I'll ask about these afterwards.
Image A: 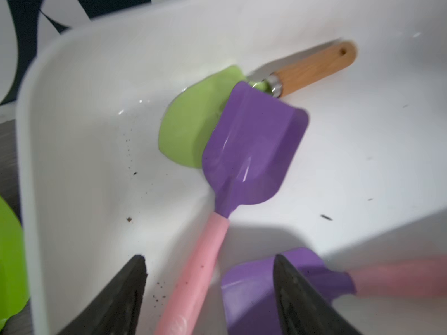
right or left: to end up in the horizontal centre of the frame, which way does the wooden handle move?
Left
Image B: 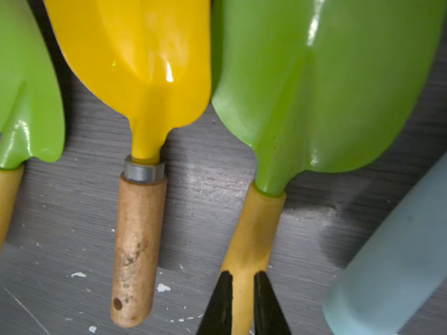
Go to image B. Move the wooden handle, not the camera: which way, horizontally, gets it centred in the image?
Right
